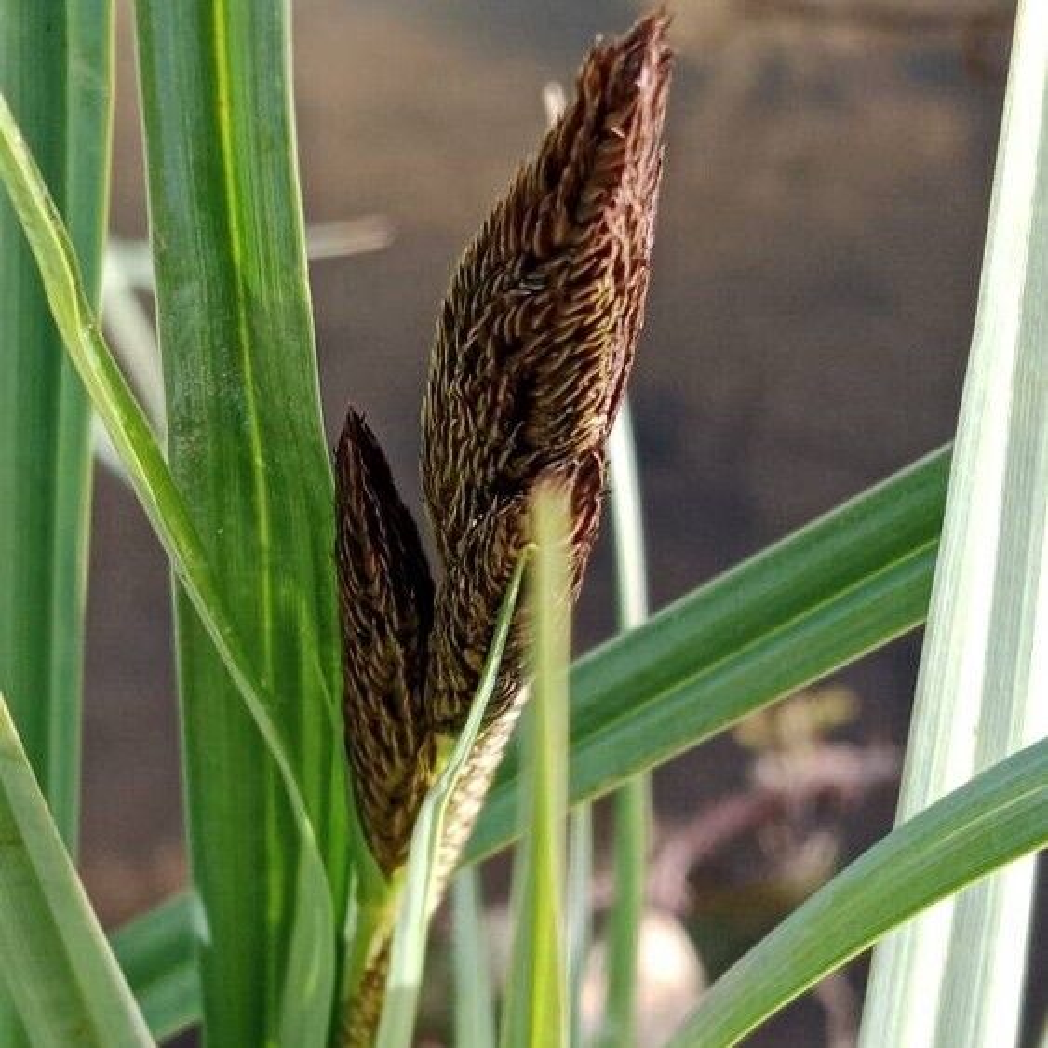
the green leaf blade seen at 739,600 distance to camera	19.3 centimeters
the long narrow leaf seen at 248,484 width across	1.1 centimeters
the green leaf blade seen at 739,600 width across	1.1 centimeters
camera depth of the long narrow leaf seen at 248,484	17.9 centimeters
